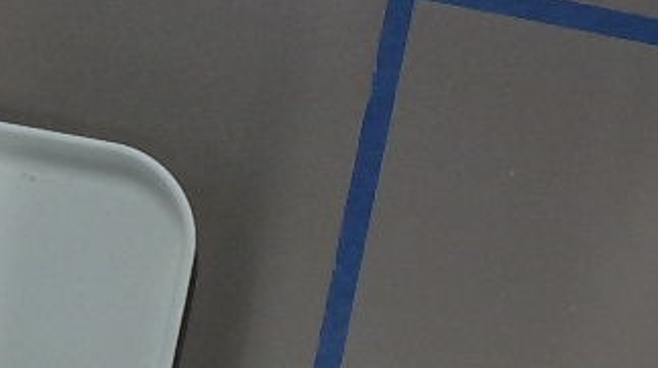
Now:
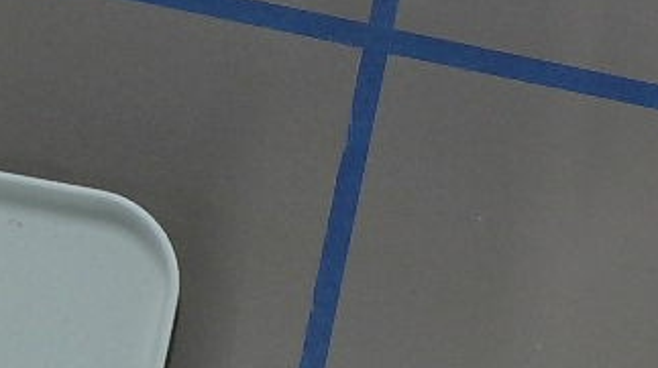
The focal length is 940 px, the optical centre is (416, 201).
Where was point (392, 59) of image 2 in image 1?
[419, 4]
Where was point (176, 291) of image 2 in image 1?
[192, 249]
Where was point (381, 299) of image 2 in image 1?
[408, 259]
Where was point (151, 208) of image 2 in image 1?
[167, 162]
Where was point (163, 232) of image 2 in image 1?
[179, 187]
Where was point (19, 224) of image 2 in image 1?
[31, 178]
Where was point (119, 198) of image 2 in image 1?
[133, 151]
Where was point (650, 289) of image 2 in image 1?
out of view
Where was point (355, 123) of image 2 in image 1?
[381, 72]
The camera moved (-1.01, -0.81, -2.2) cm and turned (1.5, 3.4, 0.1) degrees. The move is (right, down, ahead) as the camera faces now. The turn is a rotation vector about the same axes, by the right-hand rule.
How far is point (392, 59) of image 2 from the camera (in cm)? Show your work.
Same point in image 1: (419, 4)
Lens distortion: small
With the camera's turn undone = (419, 4) rotated by (-1.5, -3.4, -0.1) degrees = (363, 29)
Shift in y = 29 - 59 = -30 px
Pixels from centre = 29 - 201 = -172 px
Depth = (focal length · move down - pixels from centre · move ahead) / shift = (940 · (-0.81) - (-172) · (-2.2)) / (-30) = (-761.4 - 378.4) / (-30) = -1139.8 / (-30) = 38.0 cm
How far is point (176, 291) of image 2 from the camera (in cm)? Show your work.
Same point in image 1: (192, 249)
Lens distortion: small
With the camera's turn undone = (192, 249) rotated by (-1.5, -3.4, -0.1) degrees = (132, 275)
Shift in x = 132 - 176 = -44 px
Pixels from centre = 132 - 416 = -284 px
Depth = (focal length · move right - pixels from centre · move ahead) / shift = (940 · (-1.01) - (-284) · (-2.2)) / (-44) = (-949.4 - 624.8) / (-44) = -1574.2 / (-44) = 35.8 cm
